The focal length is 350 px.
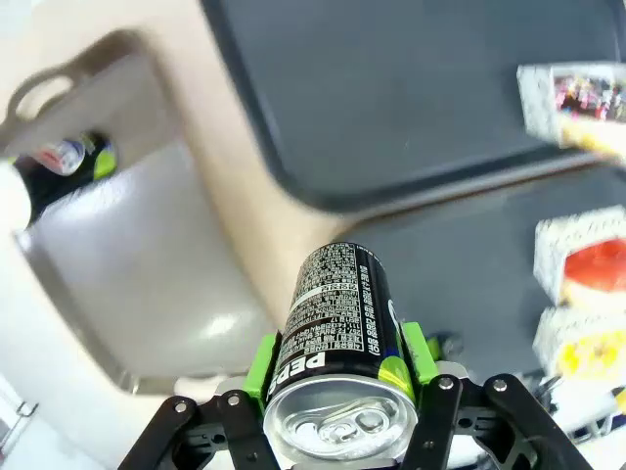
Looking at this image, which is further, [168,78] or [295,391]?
[168,78]

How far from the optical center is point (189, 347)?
38.5 cm

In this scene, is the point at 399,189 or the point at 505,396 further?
the point at 399,189

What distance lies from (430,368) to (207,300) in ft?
0.917

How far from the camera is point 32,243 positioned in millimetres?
337

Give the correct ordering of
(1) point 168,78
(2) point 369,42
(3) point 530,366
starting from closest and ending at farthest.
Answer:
(2) point 369,42
(1) point 168,78
(3) point 530,366

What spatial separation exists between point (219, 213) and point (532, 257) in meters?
0.290

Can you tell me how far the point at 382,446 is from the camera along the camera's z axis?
101 mm

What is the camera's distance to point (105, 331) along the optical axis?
1.303 feet

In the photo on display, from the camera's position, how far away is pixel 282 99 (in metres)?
0.250

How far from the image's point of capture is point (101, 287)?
0.359m

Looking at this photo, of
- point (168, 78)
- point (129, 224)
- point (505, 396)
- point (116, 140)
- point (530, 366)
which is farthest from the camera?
point (530, 366)

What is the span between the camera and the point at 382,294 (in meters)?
0.150

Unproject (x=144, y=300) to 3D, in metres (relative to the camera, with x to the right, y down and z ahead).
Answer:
(-0.186, 0.066, 0.359)

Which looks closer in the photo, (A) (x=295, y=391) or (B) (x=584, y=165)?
(A) (x=295, y=391)

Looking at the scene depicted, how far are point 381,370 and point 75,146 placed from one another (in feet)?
0.887

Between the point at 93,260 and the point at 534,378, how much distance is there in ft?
1.774

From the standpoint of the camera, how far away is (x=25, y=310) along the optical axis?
16.44 inches

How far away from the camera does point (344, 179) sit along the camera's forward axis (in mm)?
275

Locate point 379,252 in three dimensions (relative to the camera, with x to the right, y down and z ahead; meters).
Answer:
(0.057, 0.010, 0.302)

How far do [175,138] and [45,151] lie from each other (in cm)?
10.9

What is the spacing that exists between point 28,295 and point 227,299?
0.335 metres

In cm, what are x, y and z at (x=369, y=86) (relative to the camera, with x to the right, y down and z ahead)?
(4.1, -11.1, 23.9)
